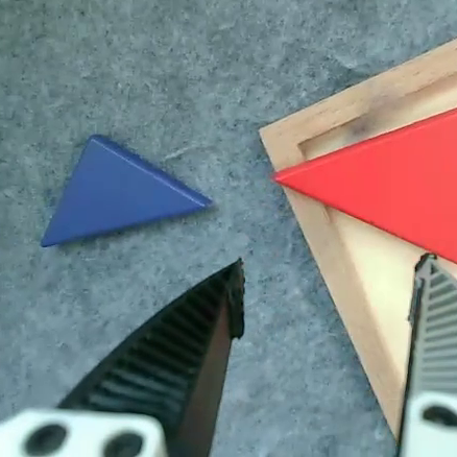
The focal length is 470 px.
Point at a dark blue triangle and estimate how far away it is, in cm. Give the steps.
Location: (114, 191)
Edge pixels: (105, 136), (127, 226)
Apparent size = sqrt((127 - 105)^2 + (226 - 136)^2) = 93 px
Actual size: about 3.2 cm
Depth = focal length * actual size / apparent size = 470 * 3.2 / 93 = 16.2 cm
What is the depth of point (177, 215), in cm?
16.3
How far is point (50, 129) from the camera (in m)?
0.174
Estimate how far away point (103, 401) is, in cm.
8.1
